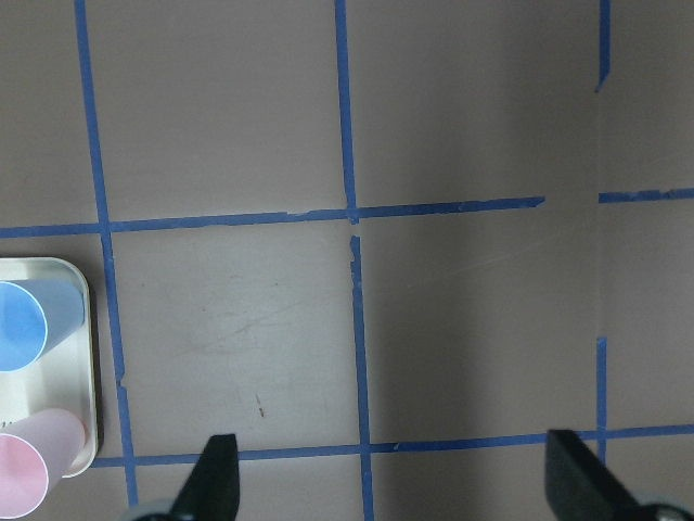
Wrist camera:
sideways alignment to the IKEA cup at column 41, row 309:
Left by 10.4 inches
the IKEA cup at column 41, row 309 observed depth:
16.1 inches
